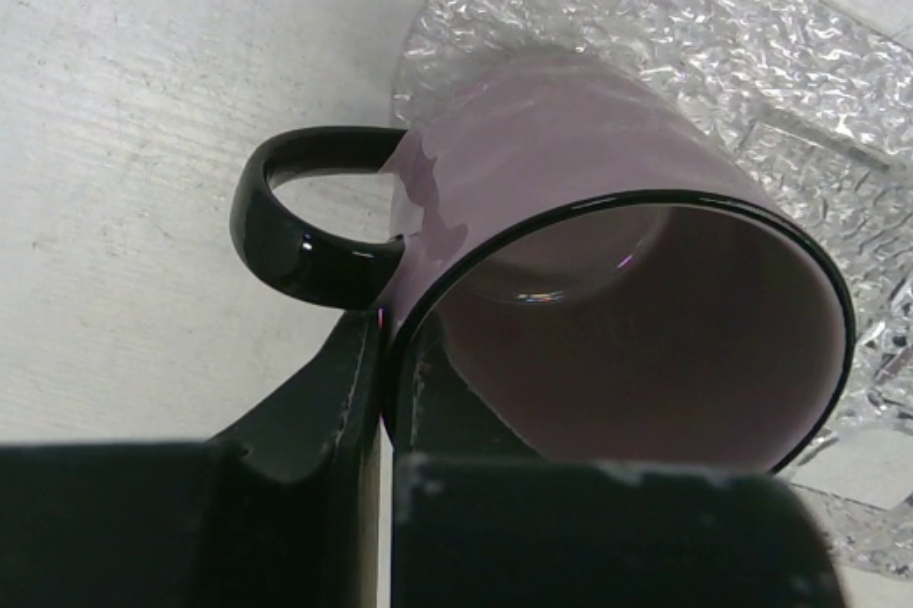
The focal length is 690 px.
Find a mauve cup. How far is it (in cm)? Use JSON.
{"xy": [617, 286], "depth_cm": 20.2}
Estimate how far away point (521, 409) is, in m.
0.17
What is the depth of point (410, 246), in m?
0.13
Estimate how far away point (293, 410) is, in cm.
8.7
